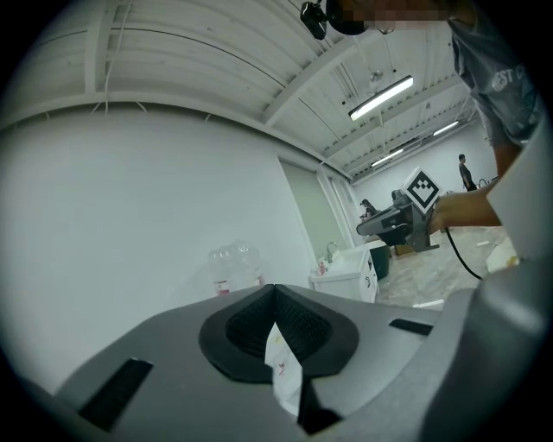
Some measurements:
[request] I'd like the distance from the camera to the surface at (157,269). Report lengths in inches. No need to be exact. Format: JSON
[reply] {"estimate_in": 20}
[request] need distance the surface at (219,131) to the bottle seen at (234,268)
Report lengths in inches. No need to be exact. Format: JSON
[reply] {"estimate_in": 52}
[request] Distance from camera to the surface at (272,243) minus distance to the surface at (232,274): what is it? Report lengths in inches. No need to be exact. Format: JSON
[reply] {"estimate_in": 22}
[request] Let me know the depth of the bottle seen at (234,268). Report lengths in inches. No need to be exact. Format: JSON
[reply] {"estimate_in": 20}
